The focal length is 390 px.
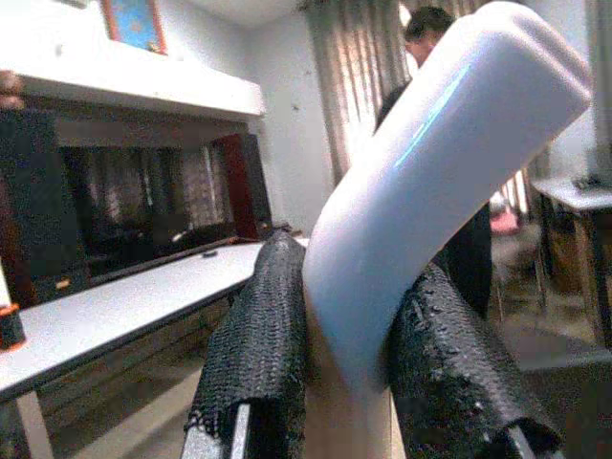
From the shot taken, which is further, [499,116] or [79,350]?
[79,350]

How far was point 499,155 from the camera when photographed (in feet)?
0.221

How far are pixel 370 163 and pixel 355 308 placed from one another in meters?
0.027

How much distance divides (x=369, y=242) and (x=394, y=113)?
27mm

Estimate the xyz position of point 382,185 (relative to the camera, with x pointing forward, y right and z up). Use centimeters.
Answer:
(7.0, 1.4, 0.7)

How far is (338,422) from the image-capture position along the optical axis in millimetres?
80

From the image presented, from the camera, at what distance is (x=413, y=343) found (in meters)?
0.064

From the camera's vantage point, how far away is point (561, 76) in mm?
64

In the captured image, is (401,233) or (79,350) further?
(79,350)

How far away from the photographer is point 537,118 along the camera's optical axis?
66mm

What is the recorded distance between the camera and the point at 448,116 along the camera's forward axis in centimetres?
6.6

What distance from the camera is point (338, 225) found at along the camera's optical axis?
7.5 centimetres

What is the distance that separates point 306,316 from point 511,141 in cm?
4.9

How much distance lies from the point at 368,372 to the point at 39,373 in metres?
0.745

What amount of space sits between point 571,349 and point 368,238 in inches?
44.48

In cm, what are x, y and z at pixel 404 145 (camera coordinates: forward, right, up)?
(6.9, 1.8, 1.4)

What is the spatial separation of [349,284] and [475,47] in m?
0.046

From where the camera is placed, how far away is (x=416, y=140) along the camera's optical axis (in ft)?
0.223

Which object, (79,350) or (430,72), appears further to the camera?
(79,350)

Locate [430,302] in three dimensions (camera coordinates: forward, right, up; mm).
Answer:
(69, 22, -14)

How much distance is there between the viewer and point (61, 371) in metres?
0.662
